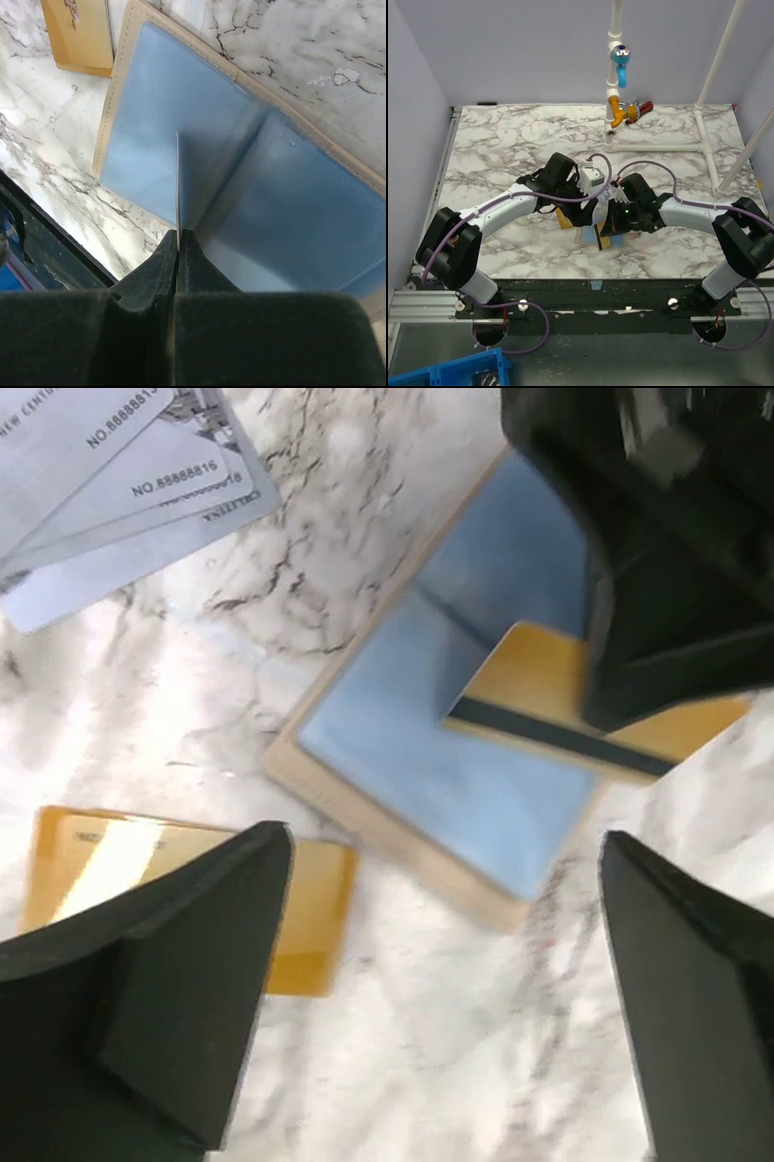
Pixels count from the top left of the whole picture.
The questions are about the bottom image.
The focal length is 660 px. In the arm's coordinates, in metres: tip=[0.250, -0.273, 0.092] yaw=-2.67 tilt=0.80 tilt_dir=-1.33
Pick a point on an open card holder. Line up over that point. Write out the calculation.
Open card holder: pixel (429, 716)
Where the gripper would land: (398, 800)
Error right in the image: about 0.011 m
Error up in the image: about 0.028 m
Image right, in the arm's axes = (cos(yaw), sin(yaw)) = (cos(-2.67), sin(-2.67)) = (-0.891, -0.454)
Image up, in the arm's axes = (-sin(yaw), cos(yaw)) = (0.454, -0.891)
Move = error right * image right + error up * image up = 0.011 * (-0.891, -0.454) + 0.028 * (0.454, -0.891) = (0.003, -0.030) m
New position = tip + move = (0.250, -0.273) + (0.003, -0.030) = (0.253, -0.303) m
Length of the move = sqrt(0.003^2 + (-0.030)^2) = 0.030 m
Lined up already (within 0.02 m)? 0.030 >= 0.02, so no
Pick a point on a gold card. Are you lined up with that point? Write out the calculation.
Gold card: pixel (110, 855)
Where the gripper would land: (398, 800)
Error right in the image: about -0.090 m
Error up in the image: about -0.012 m
Image right, in the arm's axes = (cos(yaw), sin(yaw)) = (cos(-2.67), sin(-2.67)) = (-0.891, -0.454)
Image up, in the arm's axes = (-sin(yaw), cos(yaw)) = (0.454, -0.891)
Move = error right * image right + error up * image up = -0.090 * (-0.891, -0.454) + (-0.012) * (0.454, -0.891) = (0.075, 0.052) m
New position = tip + move = (0.250, -0.273) + (0.075, 0.052) = (0.325, -0.221) m
Length of the move = sqrt(0.075^2 + 0.052^2) = 0.091 m
Lined up (within 0.02 m)? 0.091 >= 0.02, so no
